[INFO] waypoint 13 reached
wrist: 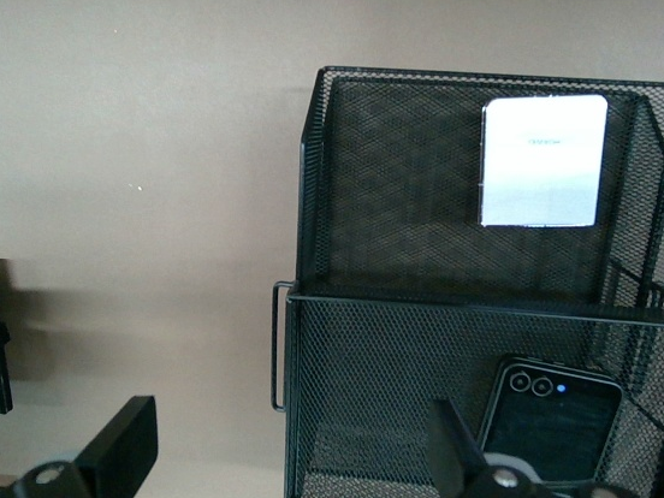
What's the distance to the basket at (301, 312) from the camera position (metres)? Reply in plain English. Roughly 0.284 m from the viewpoint.
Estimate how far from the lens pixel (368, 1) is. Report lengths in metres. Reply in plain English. 0.363 m.
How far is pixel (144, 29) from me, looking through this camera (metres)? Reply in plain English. Looks like 0.384 m.
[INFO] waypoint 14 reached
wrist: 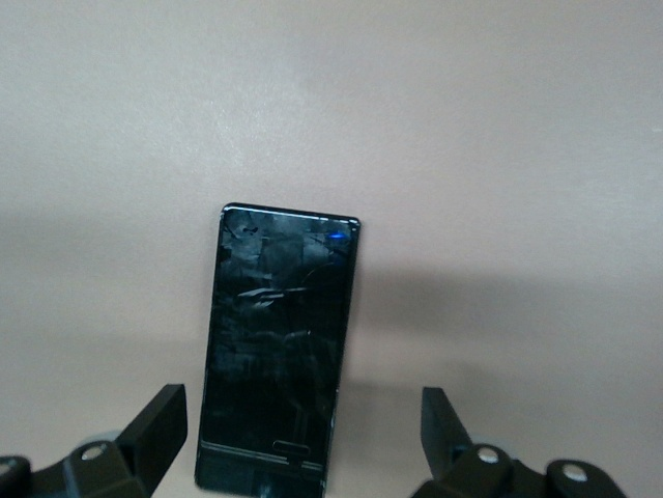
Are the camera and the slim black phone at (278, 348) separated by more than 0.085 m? yes
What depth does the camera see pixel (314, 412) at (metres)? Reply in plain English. It's 0.210 m away.
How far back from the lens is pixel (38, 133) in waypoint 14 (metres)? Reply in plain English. Depth: 0.213 m.
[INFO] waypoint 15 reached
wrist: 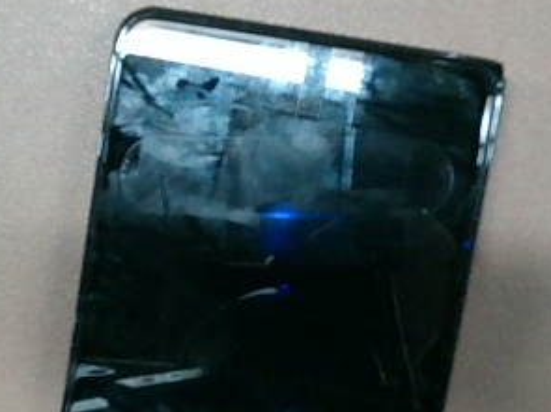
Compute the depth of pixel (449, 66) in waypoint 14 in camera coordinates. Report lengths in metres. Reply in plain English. The depth is 0.203 m.
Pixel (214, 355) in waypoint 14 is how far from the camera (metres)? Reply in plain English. Pixel (214, 355) in waypoint 14 sits about 0.210 m away.
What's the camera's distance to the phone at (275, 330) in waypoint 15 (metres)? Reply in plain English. Close to 0.135 m.
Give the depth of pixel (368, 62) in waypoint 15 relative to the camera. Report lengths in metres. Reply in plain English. I'd say 0.132 m.
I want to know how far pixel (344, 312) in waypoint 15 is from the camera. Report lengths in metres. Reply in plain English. Around 0.135 m.
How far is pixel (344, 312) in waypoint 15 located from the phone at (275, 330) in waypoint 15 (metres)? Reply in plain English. That's roughly 0.013 m.
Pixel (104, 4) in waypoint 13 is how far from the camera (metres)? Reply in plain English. Depth: 0.383 m.
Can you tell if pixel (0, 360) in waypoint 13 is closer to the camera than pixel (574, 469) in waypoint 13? no
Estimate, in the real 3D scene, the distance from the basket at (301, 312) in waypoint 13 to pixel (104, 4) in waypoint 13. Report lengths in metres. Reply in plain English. Looks like 0.315 m.
